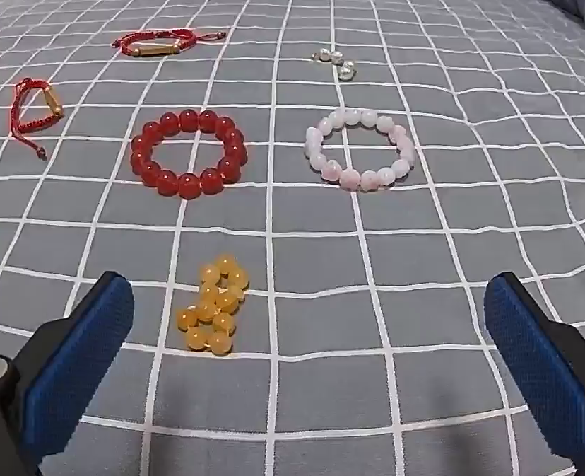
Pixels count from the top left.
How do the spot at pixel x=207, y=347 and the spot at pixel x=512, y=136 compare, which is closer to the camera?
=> The nearer one is the spot at pixel x=207, y=347.
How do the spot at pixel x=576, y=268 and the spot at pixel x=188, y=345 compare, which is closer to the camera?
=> The nearer one is the spot at pixel x=188, y=345.
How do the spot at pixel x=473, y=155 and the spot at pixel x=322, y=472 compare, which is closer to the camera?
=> The nearer one is the spot at pixel x=322, y=472.
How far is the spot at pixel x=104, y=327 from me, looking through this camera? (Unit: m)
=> I'd estimate 0.098m.
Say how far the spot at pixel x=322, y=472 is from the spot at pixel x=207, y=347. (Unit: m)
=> approx 0.072m
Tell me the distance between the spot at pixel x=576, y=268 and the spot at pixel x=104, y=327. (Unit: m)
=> Roughly 0.243m.
